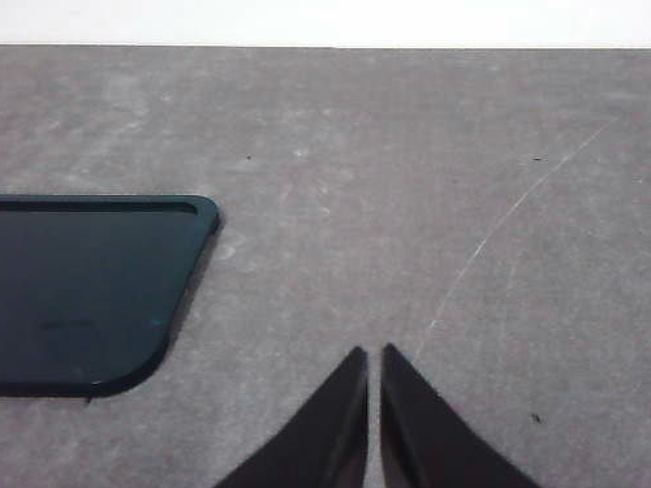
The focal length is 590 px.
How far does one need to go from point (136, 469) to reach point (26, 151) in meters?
0.33

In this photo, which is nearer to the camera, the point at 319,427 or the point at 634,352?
the point at 319,427

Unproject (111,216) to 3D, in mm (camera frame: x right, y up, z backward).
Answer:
(-137, 18, -390)

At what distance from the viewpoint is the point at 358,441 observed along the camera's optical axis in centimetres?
10.1

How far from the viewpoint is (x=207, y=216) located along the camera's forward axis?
37.9 cm

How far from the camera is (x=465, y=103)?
0.54m

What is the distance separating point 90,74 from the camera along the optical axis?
62.4 cm

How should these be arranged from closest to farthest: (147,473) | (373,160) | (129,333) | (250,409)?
(147,473)
(250,409)
(129,333)
(373,160)

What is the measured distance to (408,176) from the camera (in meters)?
0.43

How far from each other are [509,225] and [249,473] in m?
0.32

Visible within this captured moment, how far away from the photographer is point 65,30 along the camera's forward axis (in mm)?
701

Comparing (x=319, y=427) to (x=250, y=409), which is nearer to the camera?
(x=319, y=427)

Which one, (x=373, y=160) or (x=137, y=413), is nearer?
(x=137, y=413)

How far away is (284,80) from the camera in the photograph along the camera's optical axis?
1.977ft

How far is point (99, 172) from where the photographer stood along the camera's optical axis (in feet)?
1.47

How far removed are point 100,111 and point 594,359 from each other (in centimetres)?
45.9

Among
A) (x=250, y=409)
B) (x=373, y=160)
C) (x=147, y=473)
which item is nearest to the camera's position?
(x=147, y=473)

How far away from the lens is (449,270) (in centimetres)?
33.6

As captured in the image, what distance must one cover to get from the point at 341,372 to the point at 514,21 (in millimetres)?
641

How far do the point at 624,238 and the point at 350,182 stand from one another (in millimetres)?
186

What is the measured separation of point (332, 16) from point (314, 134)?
0.24 metres

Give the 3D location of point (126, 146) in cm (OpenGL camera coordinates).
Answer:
(-15.8, 7.8, -48.2)

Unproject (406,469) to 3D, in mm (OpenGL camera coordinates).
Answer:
(12, -33, -88)
